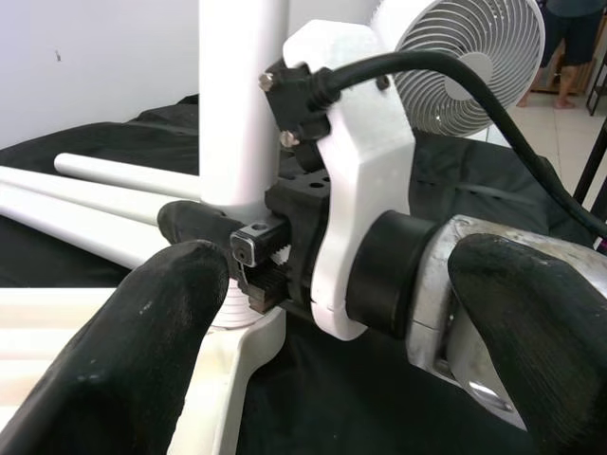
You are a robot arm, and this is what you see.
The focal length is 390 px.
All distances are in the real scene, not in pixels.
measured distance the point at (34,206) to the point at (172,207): 188 mm
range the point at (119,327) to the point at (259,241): 83 mm
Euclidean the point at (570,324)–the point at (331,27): 105 mm
